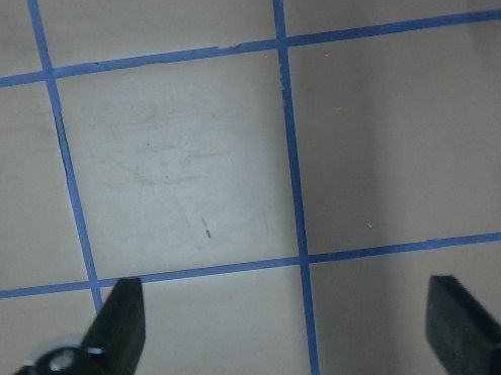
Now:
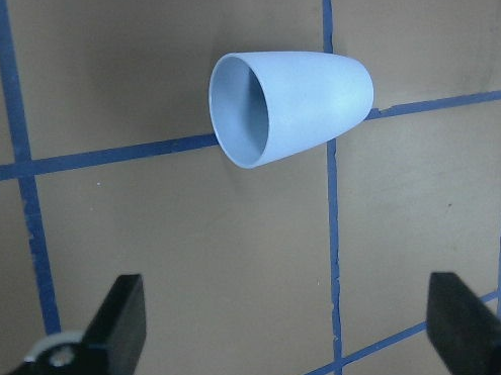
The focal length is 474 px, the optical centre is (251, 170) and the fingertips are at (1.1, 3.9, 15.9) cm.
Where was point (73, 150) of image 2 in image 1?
[314, 30]
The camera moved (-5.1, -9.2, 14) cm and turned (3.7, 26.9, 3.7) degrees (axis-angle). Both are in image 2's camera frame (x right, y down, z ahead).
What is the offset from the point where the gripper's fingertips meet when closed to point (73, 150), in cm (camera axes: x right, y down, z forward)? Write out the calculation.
Match in image 1: (314, 30)
Lens distortion: small
Corrected for the turn = (314, 30) rotated by (-3.7, -26.9, -3.7) degrees = (77, 60)
Shift in y = 60 - 150 = -90 px
Pixels from centre = 60 - 170 = -110 px
Depth = (focal length × move down - pixels from centre × move ahead) / shift = (474 × (-9.2) - (-110) × 14) / (-90) = (-4360.8 - (-1540)) / (-90) = -2820.8 / (-90) = 31.3 cm
Right of the camera = (x - centre x) × depth / focal length = (73 - 251) × 31.3 / 474 = -11.8 cm
Down from the camera = (y - centre y) × depth / focal length = (150 - 170) × 31.3 / 474 = -1.3 cm
Offset = (right, down, depth) - fingertips = (-11.8, -1.3, 31.3) - (1.1, 3.9, 15.9) = (-12.9, -5.2, 15.4) cm
Would closing now pinch that exact spot? no
